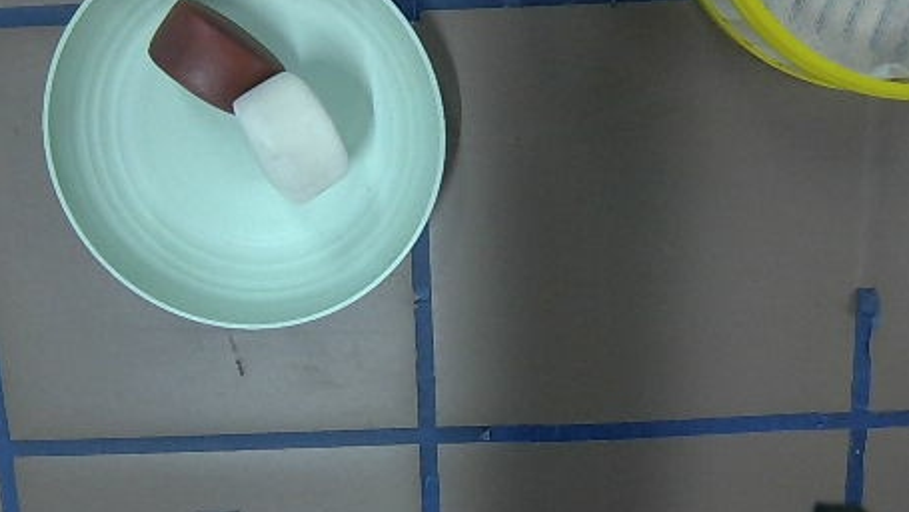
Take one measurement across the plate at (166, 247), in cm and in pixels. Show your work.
Real size ≈ 19.8 cm
Opposite edges: (42, 130), (444, 130)
Apparent size = 444 - 42 = 402 px
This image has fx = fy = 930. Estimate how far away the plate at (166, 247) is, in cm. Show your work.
Depth = focal length × real size / apparent size = 930 × 19.8 / 402 = 45.8 cm
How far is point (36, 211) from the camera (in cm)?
49.5
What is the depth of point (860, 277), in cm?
50.0
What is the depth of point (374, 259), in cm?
47.8
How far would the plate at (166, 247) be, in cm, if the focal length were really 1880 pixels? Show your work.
Depth = focal length × real size / apparent size = 1880 × 19.8 / 402 = 92.6 cm
